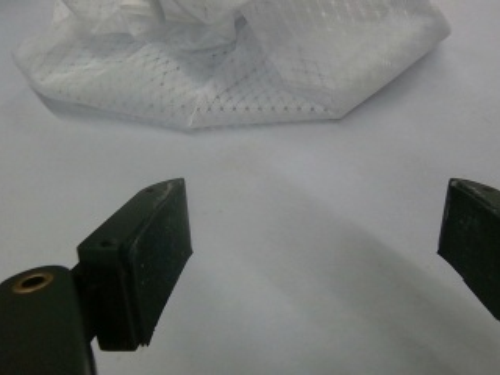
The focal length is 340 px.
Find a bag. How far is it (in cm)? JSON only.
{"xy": [232, 66], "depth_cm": 18.8}
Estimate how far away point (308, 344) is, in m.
0.12
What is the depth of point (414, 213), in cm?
14.3
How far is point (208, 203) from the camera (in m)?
0.16
